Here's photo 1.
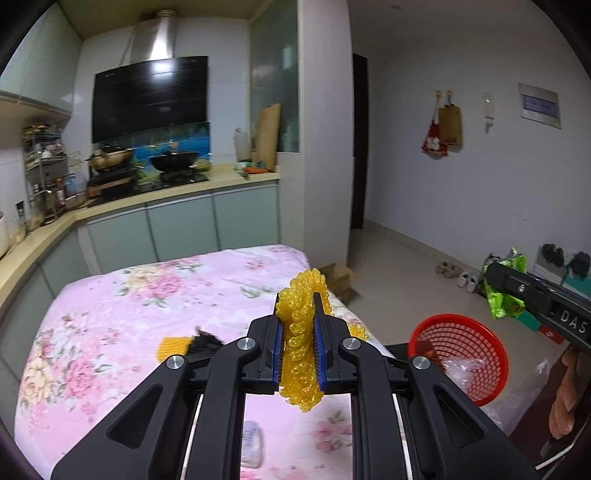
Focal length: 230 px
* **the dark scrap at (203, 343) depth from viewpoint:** 236 mm
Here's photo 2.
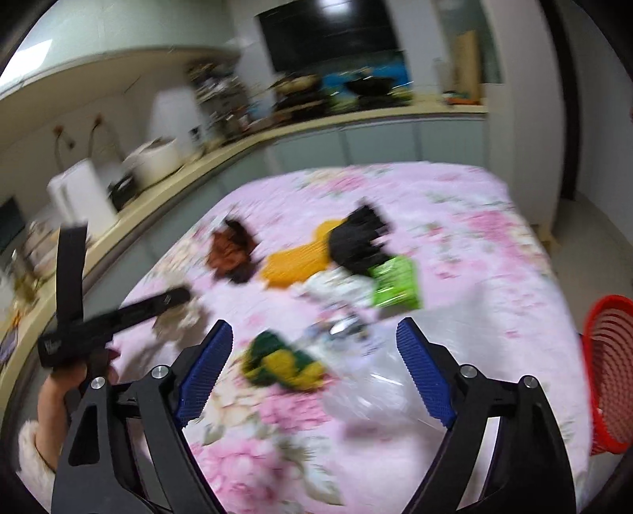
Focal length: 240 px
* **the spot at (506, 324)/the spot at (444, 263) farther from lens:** the spot at (444, 263)
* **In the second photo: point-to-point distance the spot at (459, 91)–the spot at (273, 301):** 1516 mm
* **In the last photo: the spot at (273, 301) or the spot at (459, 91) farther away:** the spot at (459, 91)
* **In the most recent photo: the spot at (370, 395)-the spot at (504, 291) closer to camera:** the spot at (370, 395)
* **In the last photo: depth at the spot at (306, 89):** 1136 mm
